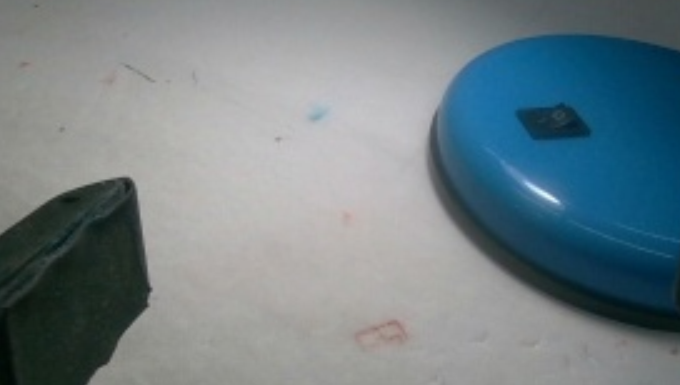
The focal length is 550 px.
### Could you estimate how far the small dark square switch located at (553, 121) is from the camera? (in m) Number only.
0.181

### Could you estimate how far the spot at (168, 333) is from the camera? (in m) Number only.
0.151

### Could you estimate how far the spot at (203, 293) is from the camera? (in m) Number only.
0.161

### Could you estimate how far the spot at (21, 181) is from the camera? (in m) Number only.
0.195

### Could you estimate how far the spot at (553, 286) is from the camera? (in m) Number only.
0.163

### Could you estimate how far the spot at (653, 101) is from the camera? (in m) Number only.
0.193

